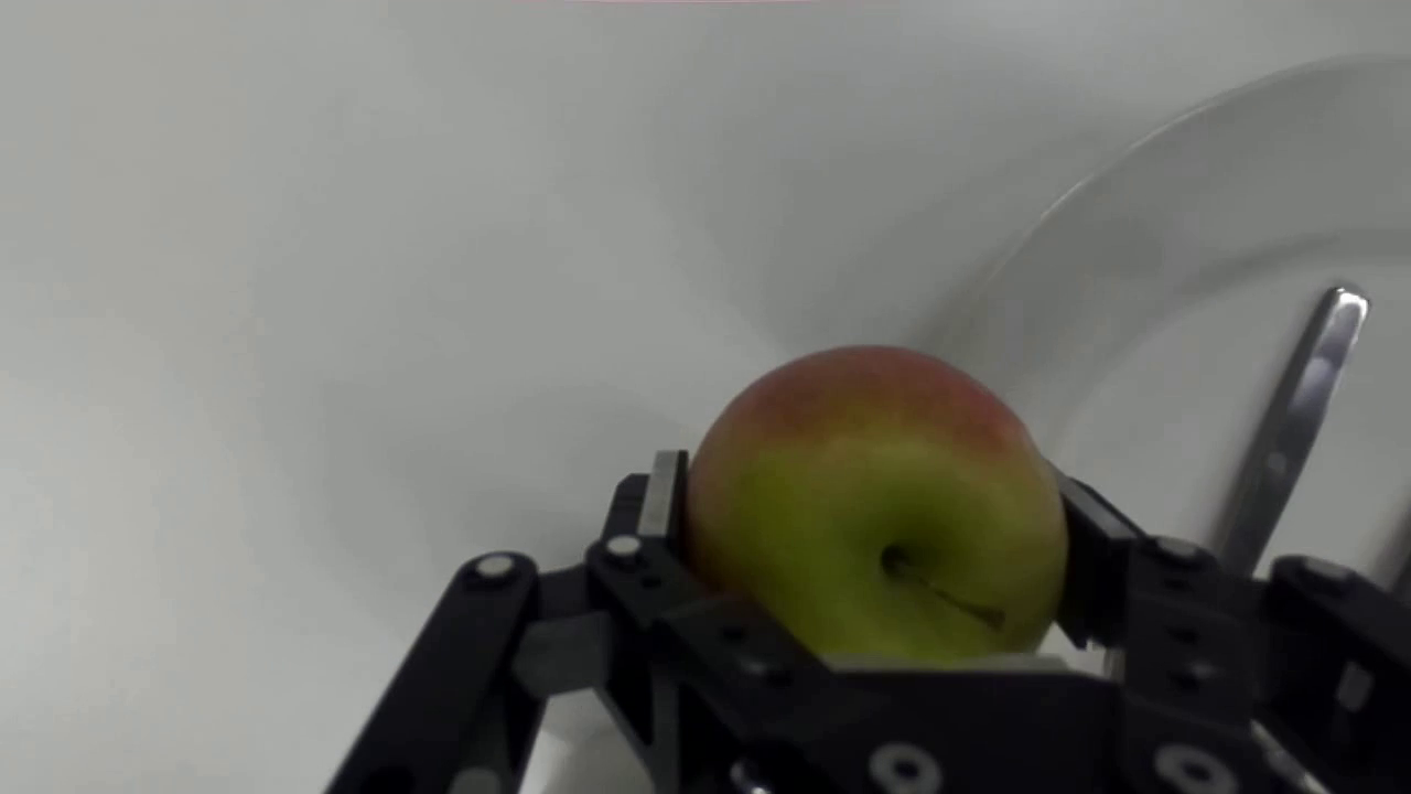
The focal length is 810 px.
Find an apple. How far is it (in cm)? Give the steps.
Location: (860, 474)
Endpoints: (688, 497), (1062, 514)
Span in the image = √((1062 - 688)² + (514 - 497)²) = 374 px
Actual span ≈ 6.2 cm
Distance = focal length · actual span / span in the image = 810 · 6.2 / 374 = 13.4 cm
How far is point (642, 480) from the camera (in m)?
0.157
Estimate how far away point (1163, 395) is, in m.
0.218
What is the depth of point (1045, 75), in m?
0.214
